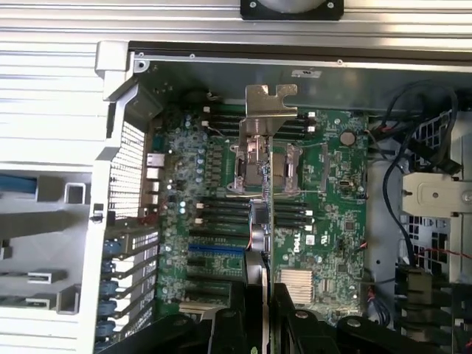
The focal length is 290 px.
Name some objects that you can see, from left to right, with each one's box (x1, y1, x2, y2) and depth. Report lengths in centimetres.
black cable: [367, 148, 397, 157]; 40.7 cm
black cable: [382, 125, 419, 267]; 36.8 cm

